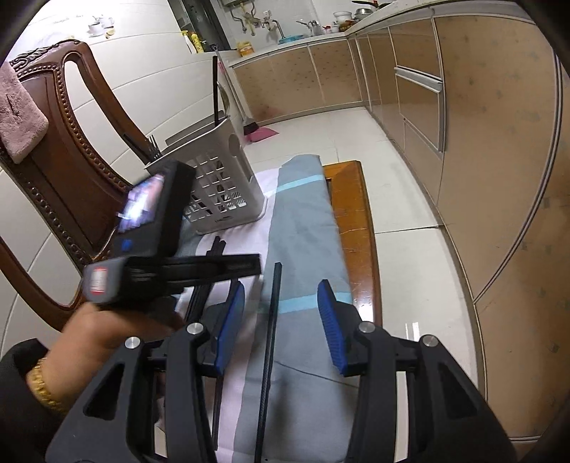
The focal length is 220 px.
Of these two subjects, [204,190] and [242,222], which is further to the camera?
[242,222]

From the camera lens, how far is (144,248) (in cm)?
12.1

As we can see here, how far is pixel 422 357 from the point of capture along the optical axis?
0.059 m

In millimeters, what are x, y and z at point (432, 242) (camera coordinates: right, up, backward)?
(540, -39, -656)

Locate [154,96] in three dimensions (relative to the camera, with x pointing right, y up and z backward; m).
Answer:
(-0.668, 0.706, -0.843)

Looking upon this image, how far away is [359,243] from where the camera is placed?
249 mm

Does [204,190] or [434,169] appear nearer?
[204,190]

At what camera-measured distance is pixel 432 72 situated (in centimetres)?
40.3

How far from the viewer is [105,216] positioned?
298 mm

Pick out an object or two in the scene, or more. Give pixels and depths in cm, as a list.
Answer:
- chopstick [273,321]: 20.8 cm
- caddy [221,178]: 29.0 cm

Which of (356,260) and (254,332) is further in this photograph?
(356,260)

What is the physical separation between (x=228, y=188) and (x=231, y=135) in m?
0.076

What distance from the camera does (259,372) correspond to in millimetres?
172

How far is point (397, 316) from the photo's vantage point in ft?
1.770

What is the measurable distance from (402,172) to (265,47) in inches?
84.39

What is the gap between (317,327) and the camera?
18.2 cm

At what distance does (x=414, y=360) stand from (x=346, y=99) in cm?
225.8
